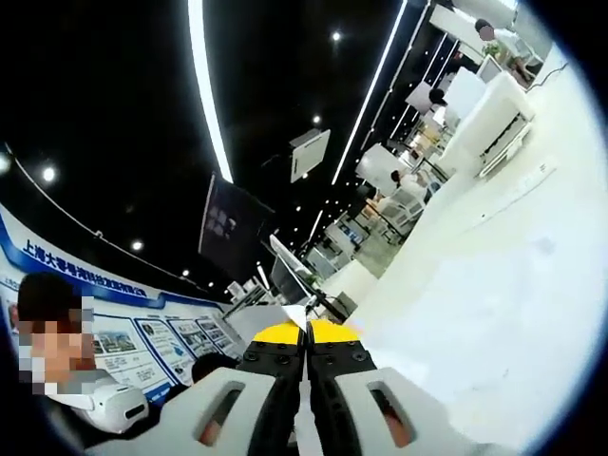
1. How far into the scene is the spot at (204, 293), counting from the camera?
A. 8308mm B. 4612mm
B.
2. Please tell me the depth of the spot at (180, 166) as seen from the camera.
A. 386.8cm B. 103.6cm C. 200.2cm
C.
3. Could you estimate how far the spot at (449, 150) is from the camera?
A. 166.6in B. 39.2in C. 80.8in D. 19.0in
D.
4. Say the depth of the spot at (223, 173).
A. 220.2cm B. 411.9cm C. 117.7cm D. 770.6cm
A.
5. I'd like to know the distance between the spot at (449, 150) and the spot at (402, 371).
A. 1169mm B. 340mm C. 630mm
C.
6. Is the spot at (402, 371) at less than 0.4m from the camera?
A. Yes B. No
A.
